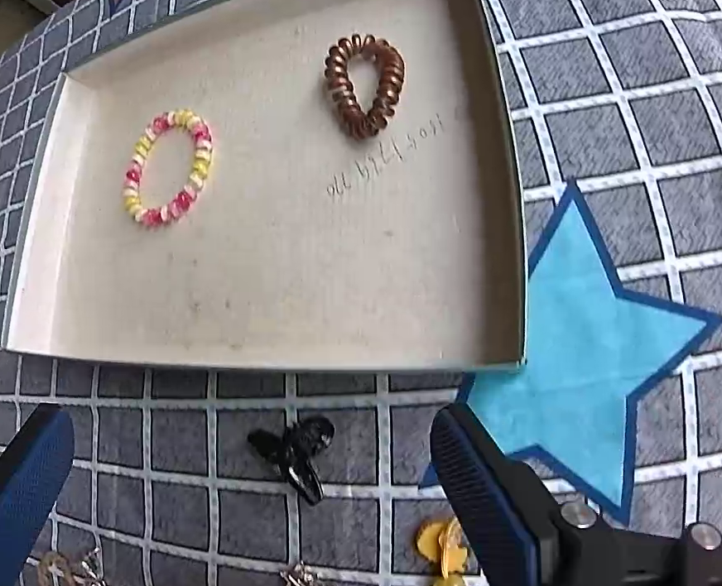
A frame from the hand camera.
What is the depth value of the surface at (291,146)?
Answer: about 24.8 cm
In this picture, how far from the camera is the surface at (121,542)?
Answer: about 23.5 cm
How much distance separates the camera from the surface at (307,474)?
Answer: about 20.6 cm
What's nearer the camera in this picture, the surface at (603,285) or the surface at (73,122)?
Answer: the surface at (603,285)
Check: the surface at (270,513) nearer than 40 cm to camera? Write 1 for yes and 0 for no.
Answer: 1
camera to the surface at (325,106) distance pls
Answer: about 24.6 cm
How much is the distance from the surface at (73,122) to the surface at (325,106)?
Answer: about 20.0 cm
